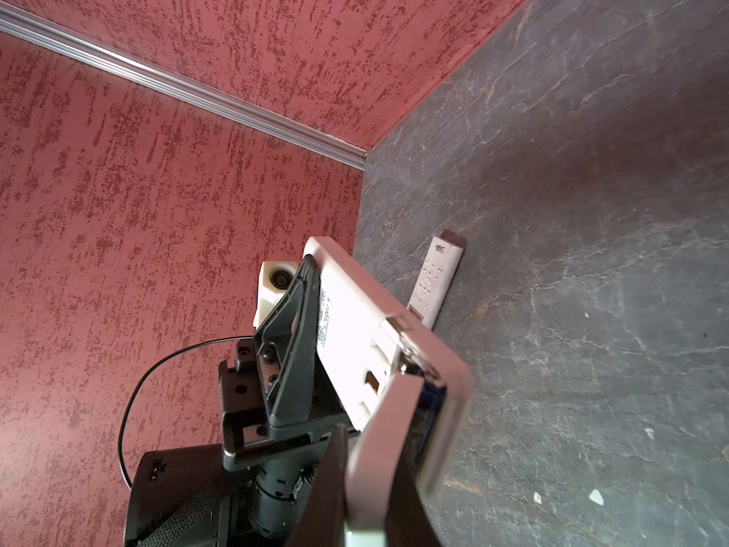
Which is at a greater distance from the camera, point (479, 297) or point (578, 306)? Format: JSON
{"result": "point (479, 297)"}
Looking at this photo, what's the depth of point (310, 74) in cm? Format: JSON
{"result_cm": 56.6}
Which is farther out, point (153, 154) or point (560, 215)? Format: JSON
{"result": "point (153, 154)"}
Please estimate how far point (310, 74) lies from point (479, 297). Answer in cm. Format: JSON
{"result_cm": 48.9}
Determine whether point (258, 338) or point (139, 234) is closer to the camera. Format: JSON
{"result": "point (258, 338)"}
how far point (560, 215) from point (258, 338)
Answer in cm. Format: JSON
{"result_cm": 27.8}
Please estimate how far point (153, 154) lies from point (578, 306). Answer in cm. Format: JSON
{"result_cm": 73.8}
